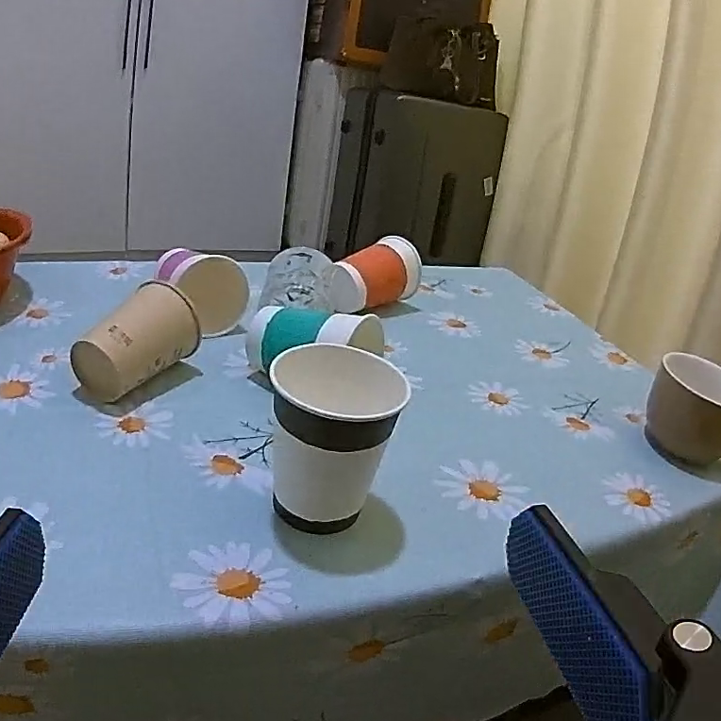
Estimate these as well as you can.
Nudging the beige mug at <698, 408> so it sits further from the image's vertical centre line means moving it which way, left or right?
right

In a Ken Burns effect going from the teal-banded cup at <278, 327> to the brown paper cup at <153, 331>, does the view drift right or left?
left

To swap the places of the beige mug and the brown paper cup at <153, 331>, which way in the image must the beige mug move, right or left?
left

